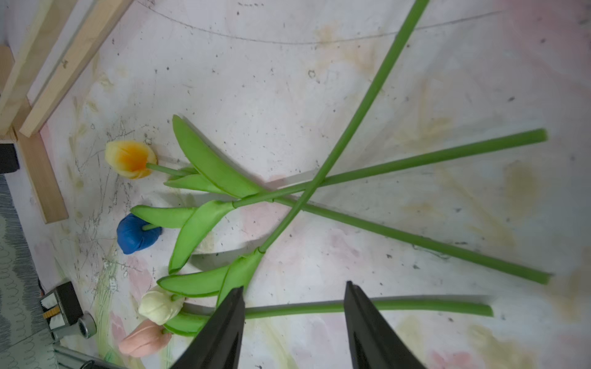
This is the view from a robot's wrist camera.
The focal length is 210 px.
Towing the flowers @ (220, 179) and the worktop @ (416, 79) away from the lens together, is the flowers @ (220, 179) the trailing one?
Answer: no
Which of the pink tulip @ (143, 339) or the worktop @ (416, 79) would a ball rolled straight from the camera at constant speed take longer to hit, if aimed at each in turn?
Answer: the pink tulip
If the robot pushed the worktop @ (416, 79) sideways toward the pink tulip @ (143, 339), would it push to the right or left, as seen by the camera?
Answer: left
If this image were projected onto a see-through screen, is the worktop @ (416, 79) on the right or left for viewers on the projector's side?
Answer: right
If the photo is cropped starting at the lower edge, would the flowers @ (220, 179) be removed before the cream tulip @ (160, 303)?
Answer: no
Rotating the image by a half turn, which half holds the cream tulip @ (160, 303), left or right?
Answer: right
